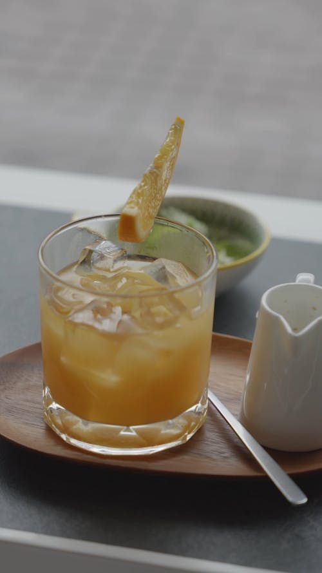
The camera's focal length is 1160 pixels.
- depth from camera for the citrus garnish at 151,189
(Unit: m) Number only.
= 0.557
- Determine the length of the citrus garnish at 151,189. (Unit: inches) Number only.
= 2.5
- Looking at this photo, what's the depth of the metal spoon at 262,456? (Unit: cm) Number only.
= 54.8
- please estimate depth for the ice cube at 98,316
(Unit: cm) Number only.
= 53.4
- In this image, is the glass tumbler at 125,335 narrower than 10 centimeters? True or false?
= true
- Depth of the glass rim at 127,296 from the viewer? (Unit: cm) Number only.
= 52.1
